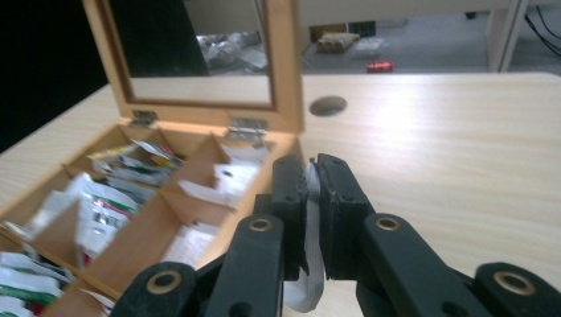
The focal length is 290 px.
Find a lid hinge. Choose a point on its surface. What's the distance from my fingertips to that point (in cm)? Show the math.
Where the fingertips would meet: pixel (302, 175), depth ≈ 11.2 cm
Lid hinge: pixel (248, 128), depth ≈ 24.7 cm
Ahead = object depth - fingertip depth = 24.7 - 11.2 = 13.5 cm
Right of the fingertips ≈ -3.6 cm
Down from the fingertips ≈ -3.2 cm
Straight-line distance = sqrt(ahead^2 + right^2 + down^2) = sqrt(13.5^2 + (-3.6)^2 + (-3.2)^2) = 14.3 cm
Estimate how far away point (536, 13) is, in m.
1.486
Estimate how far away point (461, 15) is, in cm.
188.9
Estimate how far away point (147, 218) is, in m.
0.205
